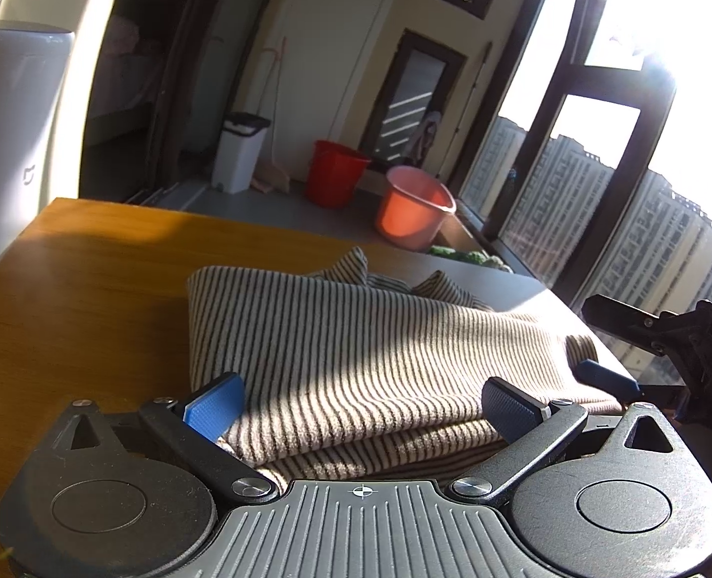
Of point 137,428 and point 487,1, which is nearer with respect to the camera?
point 137,428

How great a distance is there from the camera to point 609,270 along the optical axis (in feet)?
3.57

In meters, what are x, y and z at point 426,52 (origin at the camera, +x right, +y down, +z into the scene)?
(0.422, -1.429, 1.894)

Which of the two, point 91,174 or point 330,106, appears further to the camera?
point 330,106

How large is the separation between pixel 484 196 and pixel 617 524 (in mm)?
2187

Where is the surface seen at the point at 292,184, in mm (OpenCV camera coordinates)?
(-373, -613, 2102)

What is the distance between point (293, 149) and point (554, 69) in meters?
1.51

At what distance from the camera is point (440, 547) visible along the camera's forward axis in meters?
0.05

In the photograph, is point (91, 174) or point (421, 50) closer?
point (91, 174)

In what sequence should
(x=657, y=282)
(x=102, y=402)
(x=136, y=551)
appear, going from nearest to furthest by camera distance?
(x=136, y=551) → (x=102, y=402) → (x=657, y=282)

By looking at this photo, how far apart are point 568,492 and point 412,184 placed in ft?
6.98

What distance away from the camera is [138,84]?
5.069 ft

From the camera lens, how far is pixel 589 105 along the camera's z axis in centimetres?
126.3

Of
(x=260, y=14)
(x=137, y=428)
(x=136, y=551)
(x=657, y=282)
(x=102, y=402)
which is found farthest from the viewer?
(x=260, y=14)

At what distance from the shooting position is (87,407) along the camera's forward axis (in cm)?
7.7

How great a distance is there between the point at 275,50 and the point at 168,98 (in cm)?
91.4

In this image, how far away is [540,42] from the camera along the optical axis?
5.461ft

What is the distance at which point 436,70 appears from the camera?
6.416ft

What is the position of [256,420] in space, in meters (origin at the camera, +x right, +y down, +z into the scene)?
(-0.039, 0.052, 0.137)

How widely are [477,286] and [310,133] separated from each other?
1.93 meters

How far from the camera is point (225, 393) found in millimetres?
120

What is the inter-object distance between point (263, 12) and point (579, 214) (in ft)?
6.37

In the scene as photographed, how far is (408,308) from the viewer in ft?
0.69
